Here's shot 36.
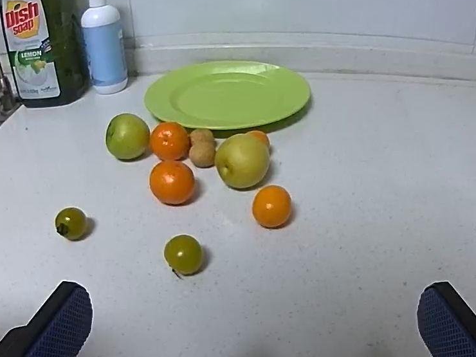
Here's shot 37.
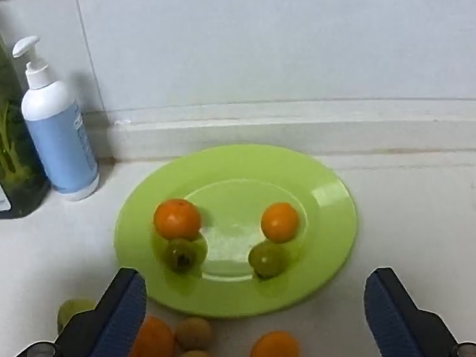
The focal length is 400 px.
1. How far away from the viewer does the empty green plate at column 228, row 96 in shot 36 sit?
~544 millimetres.
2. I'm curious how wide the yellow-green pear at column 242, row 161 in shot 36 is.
~50 millimetres.
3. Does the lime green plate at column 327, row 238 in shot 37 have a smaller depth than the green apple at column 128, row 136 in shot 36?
Yes.
